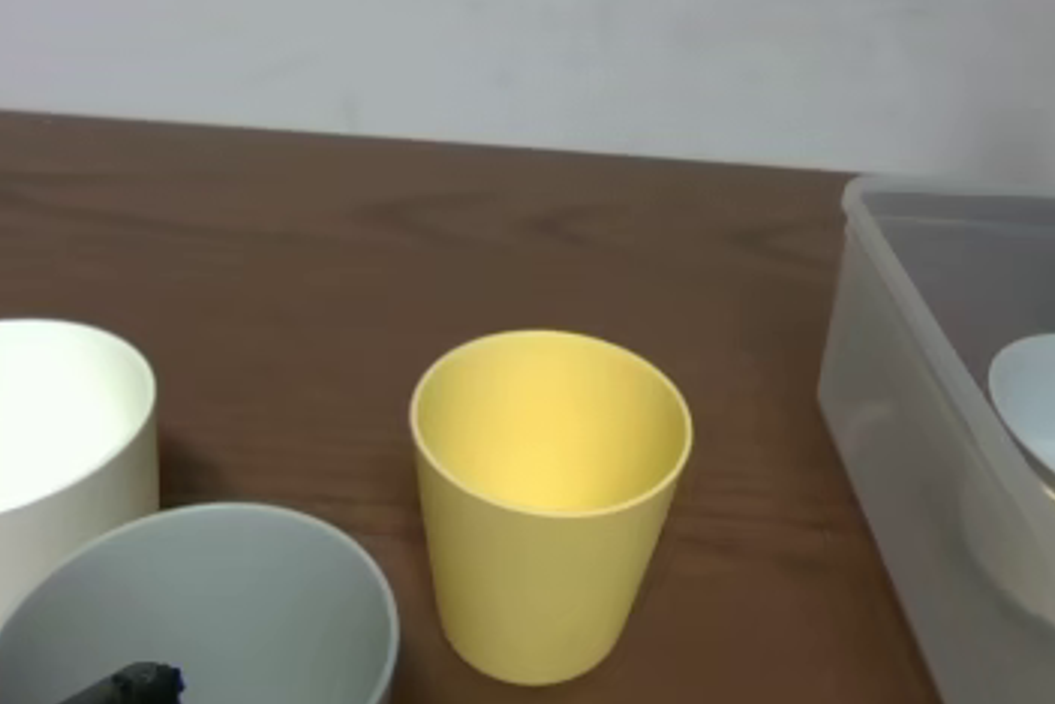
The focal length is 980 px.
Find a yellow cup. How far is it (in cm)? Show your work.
Position in the image: (551, 422)
Edges: (551, 332), (551, 681)
Size in pixels = 681 - 332 = 349 px
Actual size ≈ 10.3 cm
Depth = focal length × actual size / size in pixels = 980 × 10.3 / 349 = 28.9 cm
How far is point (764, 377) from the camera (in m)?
0.439
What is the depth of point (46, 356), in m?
0.264
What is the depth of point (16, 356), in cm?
26.3
